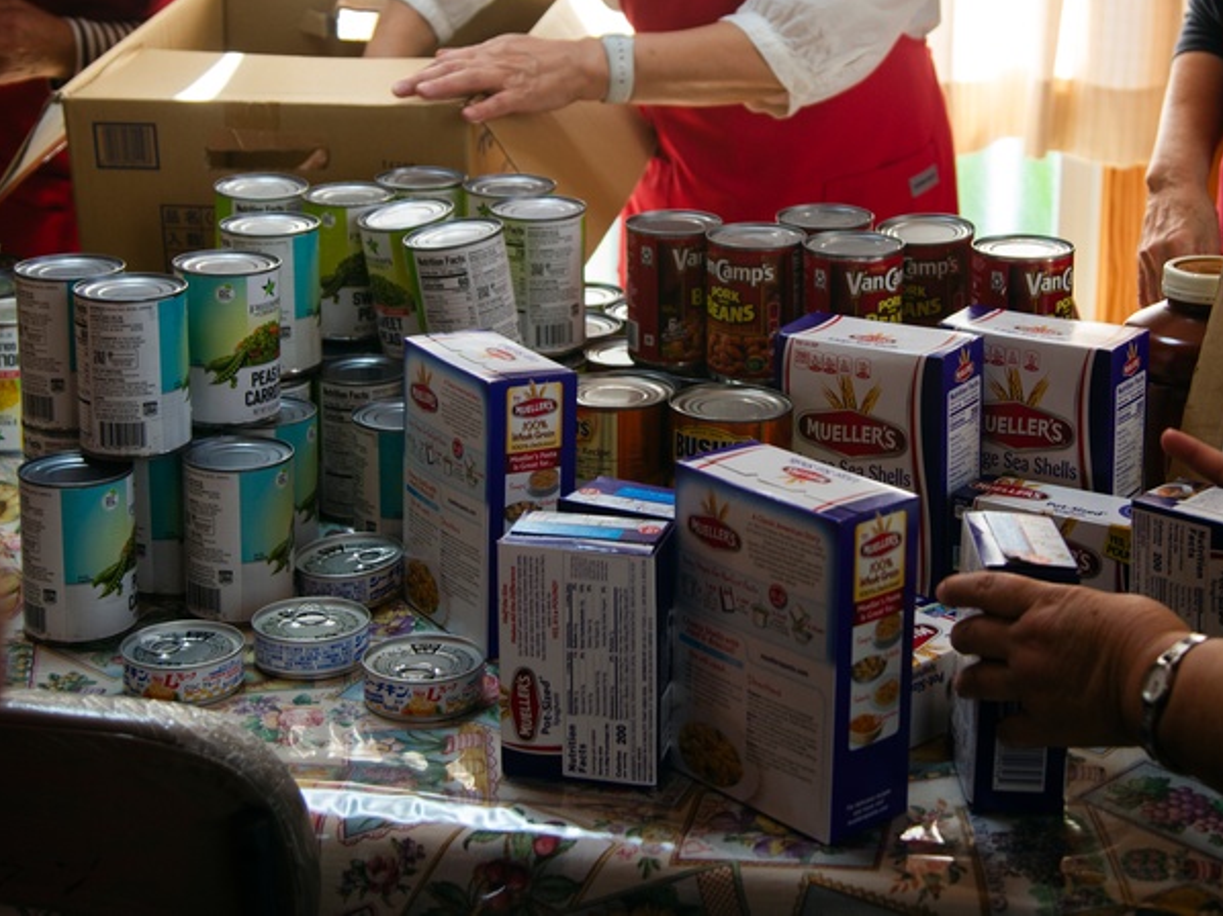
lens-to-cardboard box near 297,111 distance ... 2.00 m
